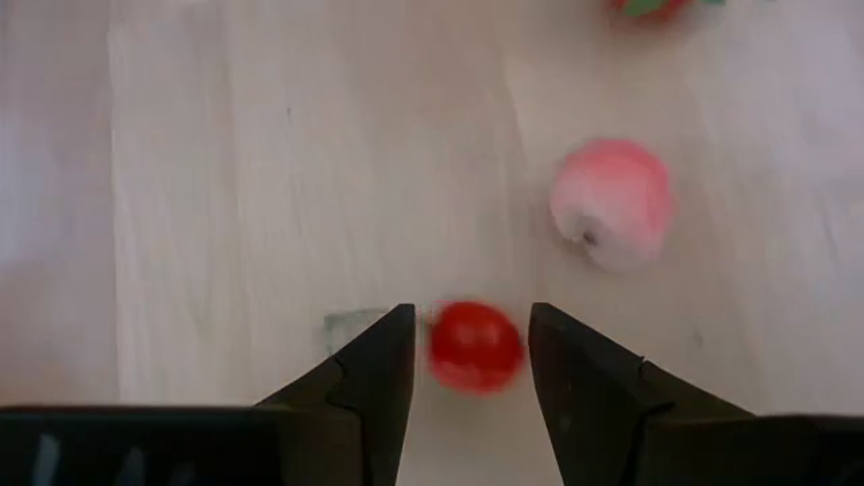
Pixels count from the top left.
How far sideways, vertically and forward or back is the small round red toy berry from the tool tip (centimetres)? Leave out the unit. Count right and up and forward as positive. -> [-0.1, -0.3, -0.6]
